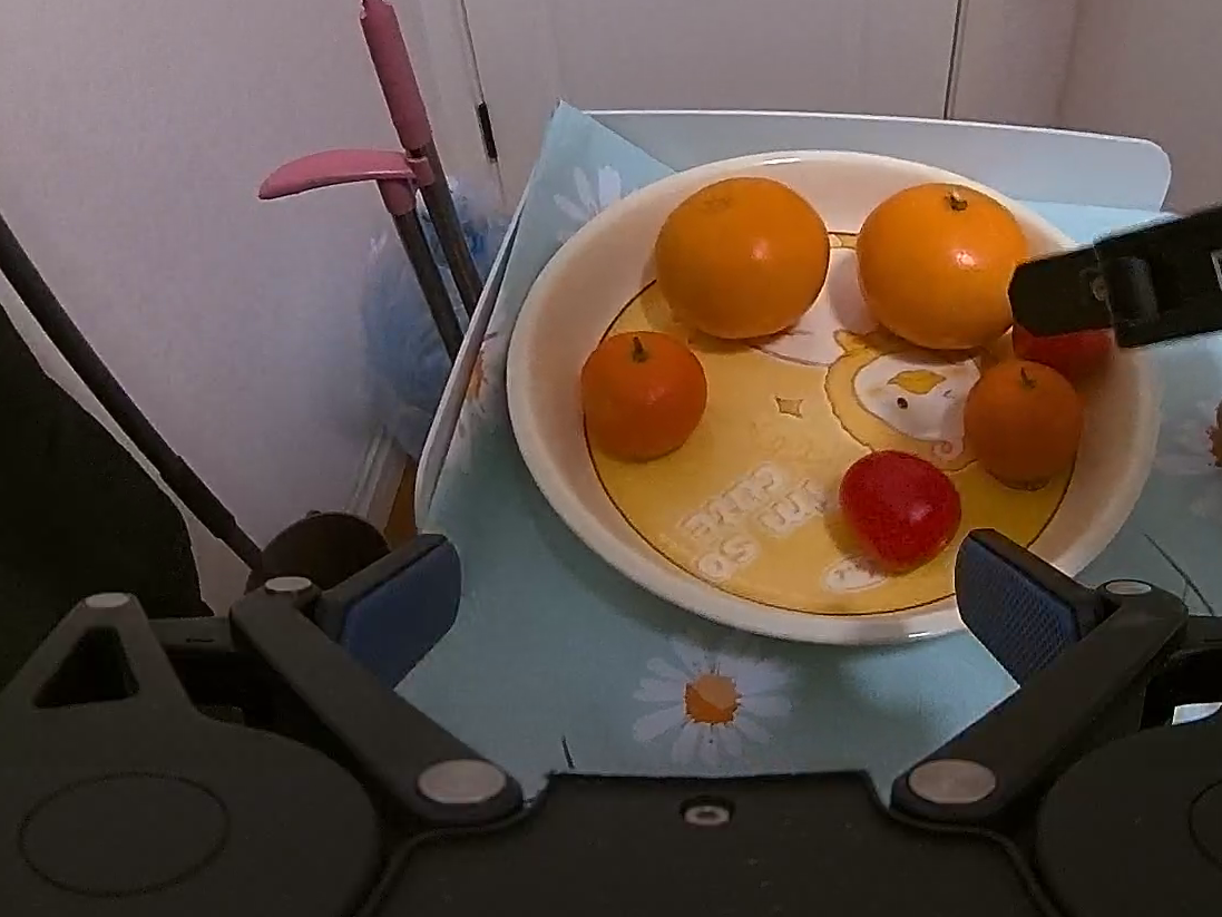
- How far should the jaws open to grab the large reddish apple at <900, 505>, in cm?
- Around 3.1 centimetres across.
- Say which is more distant from the camera: the large reddish apple at <900, 505> or the white bowl.
- The white bowl.
